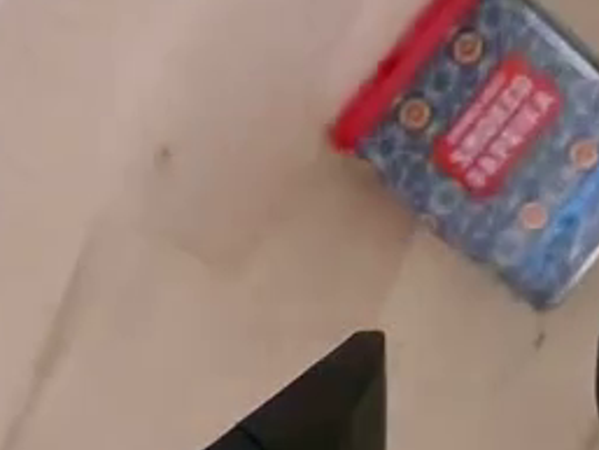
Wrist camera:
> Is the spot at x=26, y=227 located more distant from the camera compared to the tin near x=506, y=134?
yes
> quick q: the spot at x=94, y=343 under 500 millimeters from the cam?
yes
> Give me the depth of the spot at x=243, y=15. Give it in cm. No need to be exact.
24 centimeters or so.
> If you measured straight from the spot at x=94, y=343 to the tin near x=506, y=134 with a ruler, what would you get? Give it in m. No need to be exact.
It comes to 0.14 meters.
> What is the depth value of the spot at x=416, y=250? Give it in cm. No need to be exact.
25 centimeters or so.
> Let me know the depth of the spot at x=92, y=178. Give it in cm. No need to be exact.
The camera is 24 centimeters from the spot at x=92, y=178.
